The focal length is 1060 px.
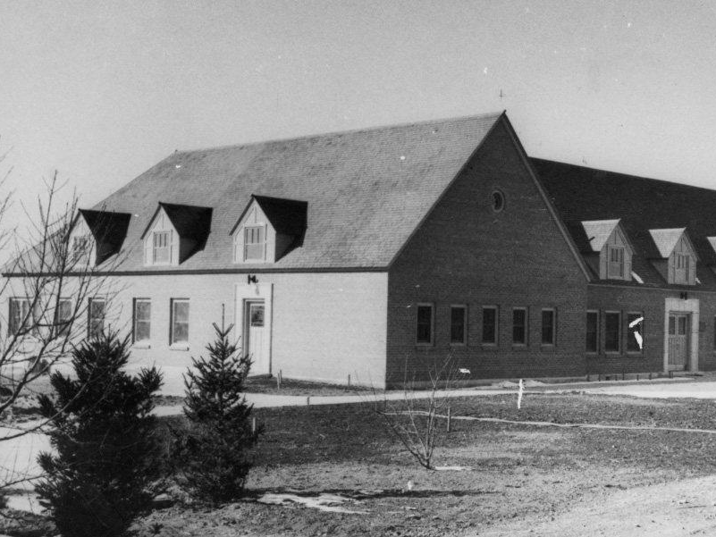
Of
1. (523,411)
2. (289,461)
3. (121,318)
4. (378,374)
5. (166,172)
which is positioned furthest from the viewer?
(166,172)

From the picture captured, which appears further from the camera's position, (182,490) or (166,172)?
(166,172)

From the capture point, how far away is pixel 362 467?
47.5 feet

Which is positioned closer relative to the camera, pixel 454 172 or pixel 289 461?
pixel 289 461

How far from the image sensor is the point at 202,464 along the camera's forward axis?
1187 centimetres

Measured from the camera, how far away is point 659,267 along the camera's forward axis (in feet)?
134

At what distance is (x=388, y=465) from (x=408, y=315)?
1605 centimetres

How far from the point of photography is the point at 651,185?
46.3 meters

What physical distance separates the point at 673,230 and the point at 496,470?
29.5m

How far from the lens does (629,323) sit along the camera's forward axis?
39.2m

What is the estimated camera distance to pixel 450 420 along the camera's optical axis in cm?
1859

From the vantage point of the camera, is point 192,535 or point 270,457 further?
point 270,457

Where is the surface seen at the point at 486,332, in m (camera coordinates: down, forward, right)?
(2.04, 33.47, 4.08)

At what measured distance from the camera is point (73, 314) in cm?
786

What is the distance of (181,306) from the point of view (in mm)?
35692

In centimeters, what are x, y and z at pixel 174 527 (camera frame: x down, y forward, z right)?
(275, 1128, -194)

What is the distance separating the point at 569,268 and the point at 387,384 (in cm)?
973

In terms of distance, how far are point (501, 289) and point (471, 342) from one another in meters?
2.28

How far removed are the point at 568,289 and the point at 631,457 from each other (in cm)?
2113

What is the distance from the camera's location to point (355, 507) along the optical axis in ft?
38.2

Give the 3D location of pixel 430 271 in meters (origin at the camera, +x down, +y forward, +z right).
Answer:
(0.08, 31.47, 2.16)

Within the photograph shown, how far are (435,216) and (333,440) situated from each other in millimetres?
15071

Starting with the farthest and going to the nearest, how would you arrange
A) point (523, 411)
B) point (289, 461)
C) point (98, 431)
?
point (523, 411), point (289, 461), point (98, 431)
